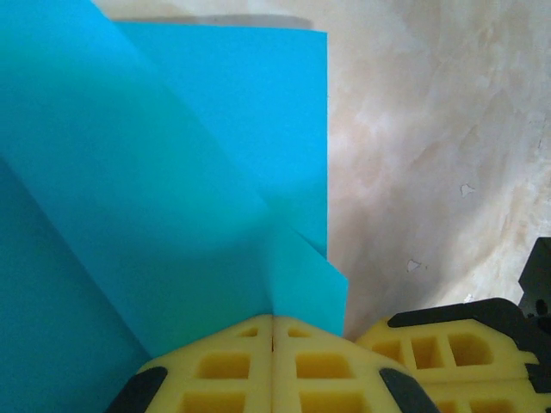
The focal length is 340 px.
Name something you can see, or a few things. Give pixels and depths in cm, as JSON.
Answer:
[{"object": "paper", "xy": [172, 171], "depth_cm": 6.6}]

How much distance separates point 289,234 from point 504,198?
17.8 centimetres

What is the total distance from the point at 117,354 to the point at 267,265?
0.04 m

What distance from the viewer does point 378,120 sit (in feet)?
0.35

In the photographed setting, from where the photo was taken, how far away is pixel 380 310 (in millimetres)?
133

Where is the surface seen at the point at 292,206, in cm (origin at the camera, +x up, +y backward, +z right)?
(0.1, -8.9, 0.6)

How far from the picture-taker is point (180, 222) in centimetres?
6.9

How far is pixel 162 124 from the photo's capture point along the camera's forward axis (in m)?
0.06

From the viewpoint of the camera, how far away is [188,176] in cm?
6.8

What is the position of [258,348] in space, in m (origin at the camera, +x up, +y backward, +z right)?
(-0.030, -0.072, -0.002)

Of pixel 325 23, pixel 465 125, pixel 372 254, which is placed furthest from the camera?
pixel 465 125

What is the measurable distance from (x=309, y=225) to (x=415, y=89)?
6.6 cm

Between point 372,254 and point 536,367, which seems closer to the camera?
point 536,367

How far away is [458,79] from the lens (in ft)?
0.45

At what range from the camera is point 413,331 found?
110mm

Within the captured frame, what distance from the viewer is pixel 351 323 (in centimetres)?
12.2

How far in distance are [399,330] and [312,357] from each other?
2.13 inches

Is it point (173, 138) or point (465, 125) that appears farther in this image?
point (465, 125)
